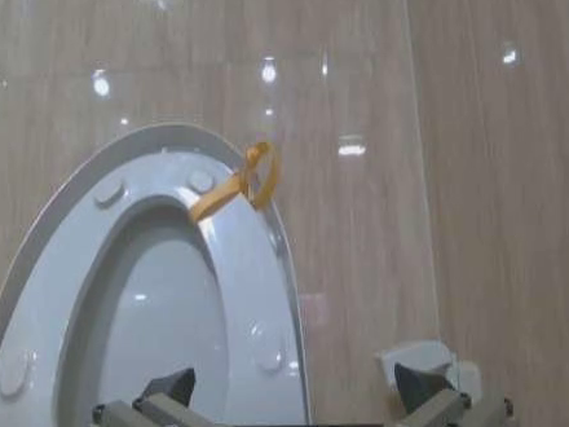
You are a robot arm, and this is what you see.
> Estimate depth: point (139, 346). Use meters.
0.545 meters
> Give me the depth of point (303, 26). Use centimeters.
95.5 centimeters
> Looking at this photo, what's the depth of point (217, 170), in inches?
23.6 inches
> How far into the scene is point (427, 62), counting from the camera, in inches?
36.0 inches
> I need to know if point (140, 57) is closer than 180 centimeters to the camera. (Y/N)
Y
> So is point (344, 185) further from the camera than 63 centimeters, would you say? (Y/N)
Y
